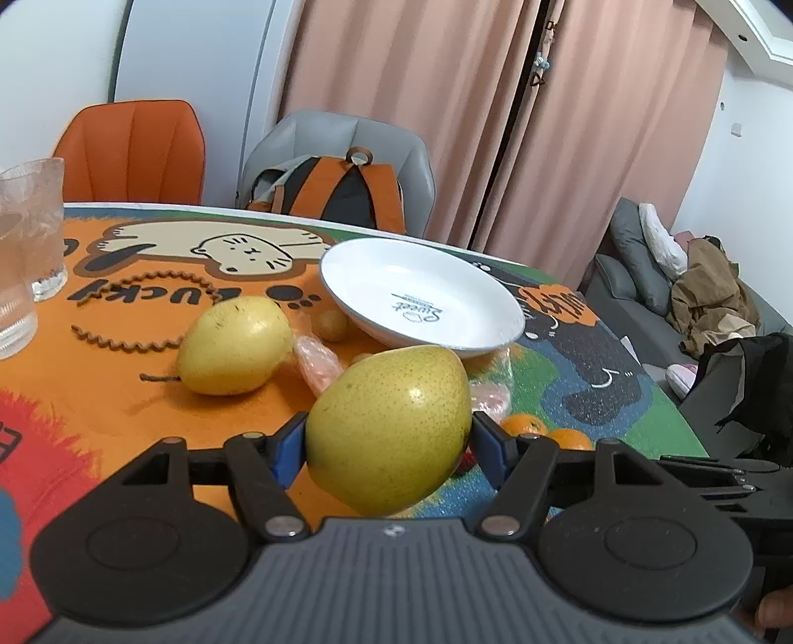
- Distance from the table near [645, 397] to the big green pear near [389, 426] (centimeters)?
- about 39.7 centimeters
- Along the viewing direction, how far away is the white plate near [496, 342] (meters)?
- about 0.306 meters
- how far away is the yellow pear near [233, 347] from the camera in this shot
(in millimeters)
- about 202 millimeters
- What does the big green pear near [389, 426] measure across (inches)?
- about 2.4 inches
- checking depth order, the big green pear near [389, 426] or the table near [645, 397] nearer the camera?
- the big green pear
